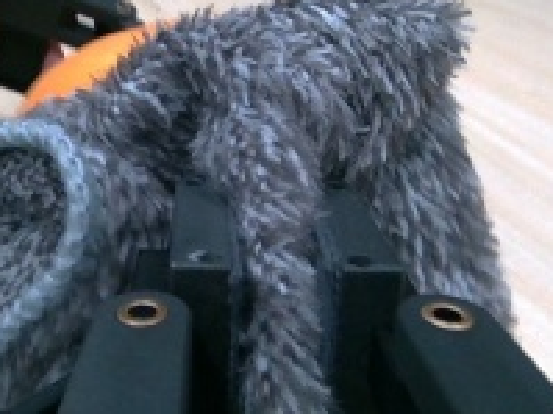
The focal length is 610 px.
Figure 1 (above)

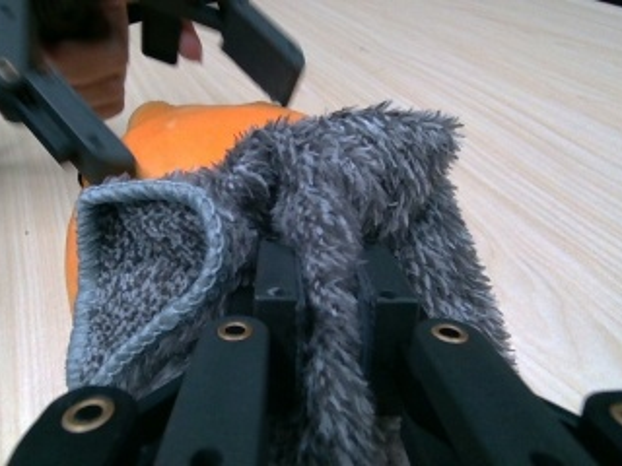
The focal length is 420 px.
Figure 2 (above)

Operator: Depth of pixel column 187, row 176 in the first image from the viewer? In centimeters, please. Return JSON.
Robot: {"value_cm": 9.0}
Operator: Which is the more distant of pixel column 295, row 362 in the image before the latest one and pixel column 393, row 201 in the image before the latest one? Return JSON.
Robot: {"value": "pixel column 393, row 201 in the image before the latest one"}
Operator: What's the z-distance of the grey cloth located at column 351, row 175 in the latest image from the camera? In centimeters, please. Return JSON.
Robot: {"value_cm": 9.1}
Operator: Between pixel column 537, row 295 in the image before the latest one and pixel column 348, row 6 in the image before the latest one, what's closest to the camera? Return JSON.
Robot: {"value": "pixel column 348, row 6 in the image before the latest one"}
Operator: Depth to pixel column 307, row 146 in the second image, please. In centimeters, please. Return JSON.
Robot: {"value_cm": 9.6}
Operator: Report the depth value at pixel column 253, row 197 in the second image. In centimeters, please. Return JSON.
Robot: {"value_cm": 9.3}
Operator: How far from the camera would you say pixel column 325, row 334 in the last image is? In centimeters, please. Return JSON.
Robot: {"value_cm": 7.7}
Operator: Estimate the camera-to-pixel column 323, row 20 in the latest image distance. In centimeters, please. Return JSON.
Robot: {"value_cm": 46.3}
